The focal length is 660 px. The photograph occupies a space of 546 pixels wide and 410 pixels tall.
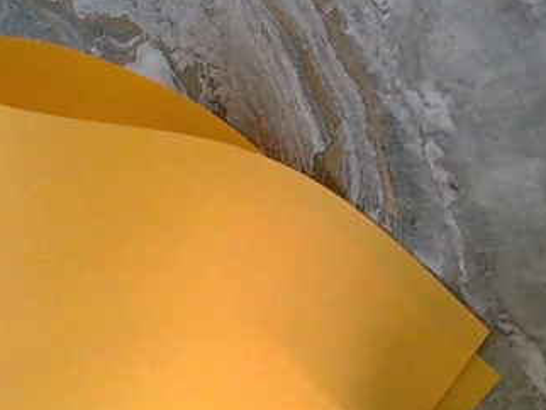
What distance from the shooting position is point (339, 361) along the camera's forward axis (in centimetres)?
9.3

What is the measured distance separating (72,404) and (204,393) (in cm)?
2.0

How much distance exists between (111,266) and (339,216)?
0.033m

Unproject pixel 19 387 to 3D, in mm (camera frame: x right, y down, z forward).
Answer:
(-38, 27, 104)

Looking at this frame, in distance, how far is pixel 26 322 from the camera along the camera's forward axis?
10.1cm

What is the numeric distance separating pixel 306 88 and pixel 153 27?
3.5 centimetres

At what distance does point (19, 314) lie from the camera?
10.1cm

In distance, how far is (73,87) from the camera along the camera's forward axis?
0.102 meters

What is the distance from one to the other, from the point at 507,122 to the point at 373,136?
19mm

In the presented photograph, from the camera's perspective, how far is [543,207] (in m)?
0.072

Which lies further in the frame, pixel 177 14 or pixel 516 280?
pixel 177 14

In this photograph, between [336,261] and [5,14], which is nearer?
[336,261]

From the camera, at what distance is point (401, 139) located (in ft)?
0.275

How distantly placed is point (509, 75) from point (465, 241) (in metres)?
0.021

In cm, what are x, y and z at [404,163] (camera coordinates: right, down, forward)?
(1.7, -0.5, 8.4)

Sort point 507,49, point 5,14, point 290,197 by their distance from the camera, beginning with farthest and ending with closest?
point 5,14 → point 290,197 → point 507,49

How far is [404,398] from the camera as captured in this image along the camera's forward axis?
0.090m

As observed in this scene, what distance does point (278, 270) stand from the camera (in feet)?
0.308

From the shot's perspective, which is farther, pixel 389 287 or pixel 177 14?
pixel 177 14

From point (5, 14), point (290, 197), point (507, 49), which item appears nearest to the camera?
point (507, 49)

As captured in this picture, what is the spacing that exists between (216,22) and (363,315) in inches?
1.97

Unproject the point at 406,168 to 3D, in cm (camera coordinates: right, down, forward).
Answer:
(1.7, -0.5, 8.4)

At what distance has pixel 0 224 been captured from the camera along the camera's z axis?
97mm
